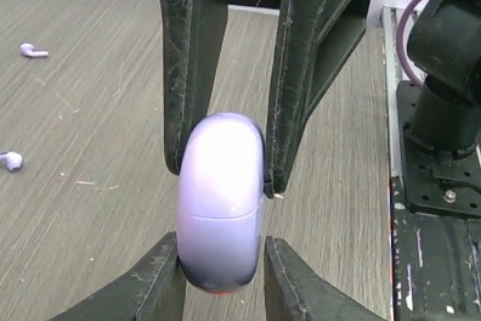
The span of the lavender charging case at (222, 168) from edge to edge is 0.021 m.
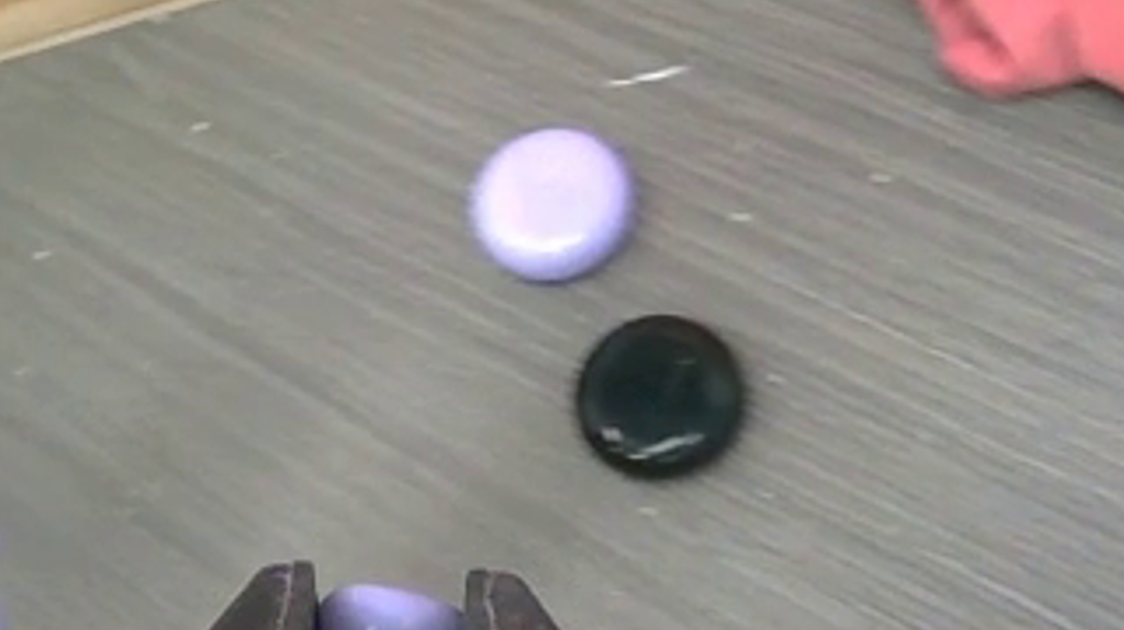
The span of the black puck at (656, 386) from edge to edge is 0.047 m.
